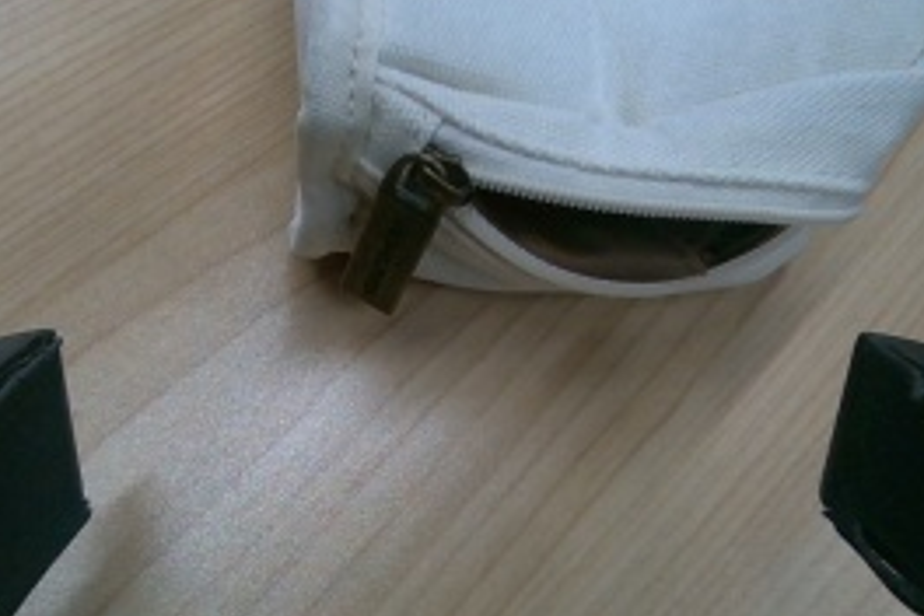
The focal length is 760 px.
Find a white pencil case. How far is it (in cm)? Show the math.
Location: (600, 113)
Edges: (299, 129), (908, 129)
Size in the image = 908 - 299 = 609 px
True size: about 8.6 cm
Depth = focal length * true size / size in the image = 760 * 8.6 / 609 = 10.7 cm
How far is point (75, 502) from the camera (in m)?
0.091
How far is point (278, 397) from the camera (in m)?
0.125
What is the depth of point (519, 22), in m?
0.110
